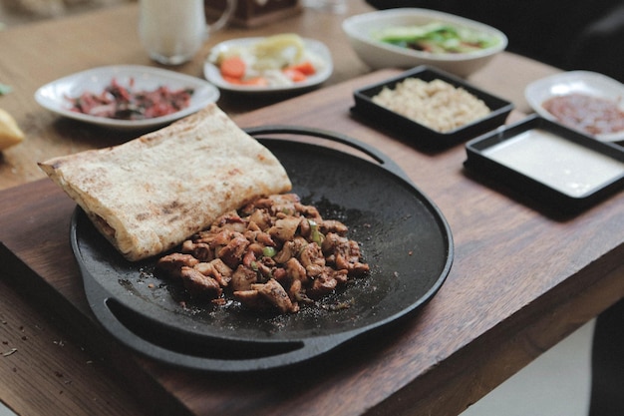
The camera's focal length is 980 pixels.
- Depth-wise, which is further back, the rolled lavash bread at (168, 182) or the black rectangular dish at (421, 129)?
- The black rectangular dish, I'd say.
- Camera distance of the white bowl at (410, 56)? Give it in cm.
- The camera is 96.8cm from the white bowl at (410, 56).
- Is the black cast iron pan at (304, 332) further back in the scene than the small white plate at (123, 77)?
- No
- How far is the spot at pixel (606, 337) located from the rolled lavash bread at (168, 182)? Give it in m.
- 0.446m
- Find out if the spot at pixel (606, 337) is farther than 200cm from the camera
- No
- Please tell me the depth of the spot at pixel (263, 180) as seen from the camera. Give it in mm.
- Approximately 713mm.
